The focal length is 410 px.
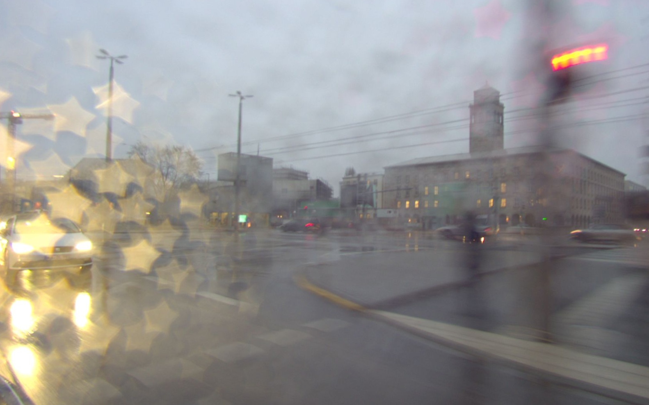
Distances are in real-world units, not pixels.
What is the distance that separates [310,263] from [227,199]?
66.6 metres

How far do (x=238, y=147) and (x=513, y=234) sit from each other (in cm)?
3237

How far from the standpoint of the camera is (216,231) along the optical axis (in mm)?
42133

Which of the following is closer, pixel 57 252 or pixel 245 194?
pixel 57 252

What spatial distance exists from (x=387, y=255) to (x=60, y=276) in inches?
364

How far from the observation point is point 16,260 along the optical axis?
10666mm

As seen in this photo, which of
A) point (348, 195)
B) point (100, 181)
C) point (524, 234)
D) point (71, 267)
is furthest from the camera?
point (348, 195)

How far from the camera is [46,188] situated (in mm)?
10996

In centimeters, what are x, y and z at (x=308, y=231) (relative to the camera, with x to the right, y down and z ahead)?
(-162, 284, 4193)

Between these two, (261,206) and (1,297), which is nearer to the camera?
(1,297)

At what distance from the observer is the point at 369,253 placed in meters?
15.9

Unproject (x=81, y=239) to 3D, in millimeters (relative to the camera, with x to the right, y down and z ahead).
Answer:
(-6484, 954, 11266)

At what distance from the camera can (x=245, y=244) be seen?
39702 mm

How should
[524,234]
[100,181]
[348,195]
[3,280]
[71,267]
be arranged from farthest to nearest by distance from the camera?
[348,195] > [524,234] > [100,181] > [71,267] > [3,280]

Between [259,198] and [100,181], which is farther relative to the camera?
[259,198]

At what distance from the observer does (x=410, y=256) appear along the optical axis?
1274 cm

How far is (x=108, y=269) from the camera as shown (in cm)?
1142

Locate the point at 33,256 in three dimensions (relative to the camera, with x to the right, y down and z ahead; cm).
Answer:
(-733, 132, 1071)

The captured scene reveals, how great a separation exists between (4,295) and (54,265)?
1.20 m

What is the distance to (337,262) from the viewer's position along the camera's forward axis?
1193 centimetres

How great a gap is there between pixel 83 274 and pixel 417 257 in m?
9.22

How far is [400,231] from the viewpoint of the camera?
211ft

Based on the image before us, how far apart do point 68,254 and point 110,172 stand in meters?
26.2
